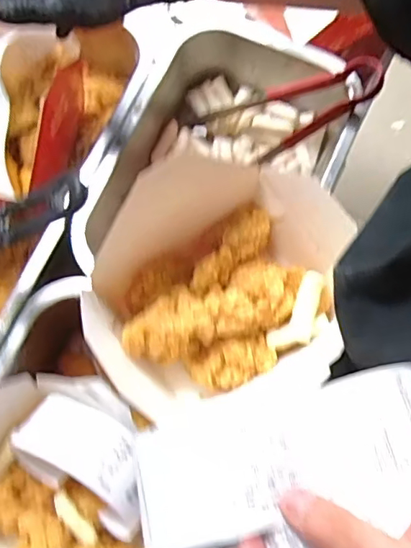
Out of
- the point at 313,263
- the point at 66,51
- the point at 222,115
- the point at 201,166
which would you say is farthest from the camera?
the point at 222,115

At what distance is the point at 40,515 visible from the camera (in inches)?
18.70

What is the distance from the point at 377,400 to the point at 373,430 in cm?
1.6

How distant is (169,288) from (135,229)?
0.07m

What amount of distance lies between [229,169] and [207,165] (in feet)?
0.09

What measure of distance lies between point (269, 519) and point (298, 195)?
0.26 meters

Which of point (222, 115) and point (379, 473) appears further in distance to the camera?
point (222, 115)

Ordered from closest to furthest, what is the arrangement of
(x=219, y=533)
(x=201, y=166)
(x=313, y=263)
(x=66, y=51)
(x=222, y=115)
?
(x=219, y=533), (x=201, y=166), (x=313, y=263), (x=66, y=51), (x=222, y=115)

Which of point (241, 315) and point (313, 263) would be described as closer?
point (241, 315)

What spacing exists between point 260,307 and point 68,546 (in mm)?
278

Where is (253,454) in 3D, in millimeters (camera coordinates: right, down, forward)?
(23, 86, 253)

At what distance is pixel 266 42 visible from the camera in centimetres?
58.7

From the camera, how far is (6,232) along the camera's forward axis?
0.42m

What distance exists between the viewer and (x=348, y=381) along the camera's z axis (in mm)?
293

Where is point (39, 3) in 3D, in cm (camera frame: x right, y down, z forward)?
(-12.8, -20.7, 42.8)

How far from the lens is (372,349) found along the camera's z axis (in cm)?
32.7

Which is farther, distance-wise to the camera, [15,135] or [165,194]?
[15,135]

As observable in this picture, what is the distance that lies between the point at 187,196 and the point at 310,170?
24.2 cm

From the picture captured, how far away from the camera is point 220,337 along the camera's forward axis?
1.430ft

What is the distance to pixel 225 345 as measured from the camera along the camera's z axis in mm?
436

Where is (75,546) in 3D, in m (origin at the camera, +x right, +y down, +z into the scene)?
(-0.118, 0.247, 0.475)

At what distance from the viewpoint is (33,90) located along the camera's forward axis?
0.58 m

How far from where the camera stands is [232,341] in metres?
0.43
